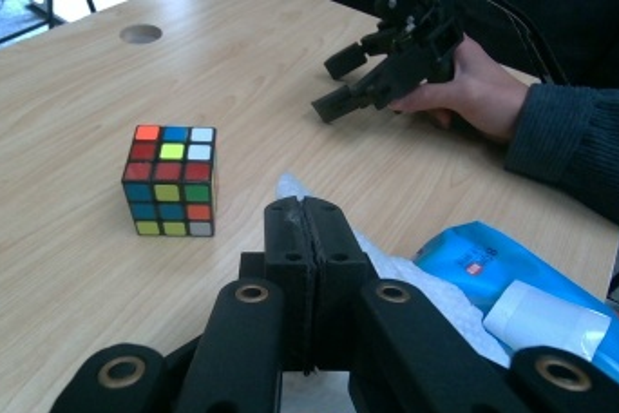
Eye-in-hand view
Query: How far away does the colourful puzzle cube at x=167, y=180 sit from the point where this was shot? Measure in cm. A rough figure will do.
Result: 24 cm
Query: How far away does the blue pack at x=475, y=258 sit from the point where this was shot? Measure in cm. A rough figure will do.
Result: 21 cm
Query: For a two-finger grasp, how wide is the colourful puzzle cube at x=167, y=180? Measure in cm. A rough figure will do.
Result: 6 cm
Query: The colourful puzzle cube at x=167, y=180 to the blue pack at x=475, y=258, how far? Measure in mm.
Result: 183 mm
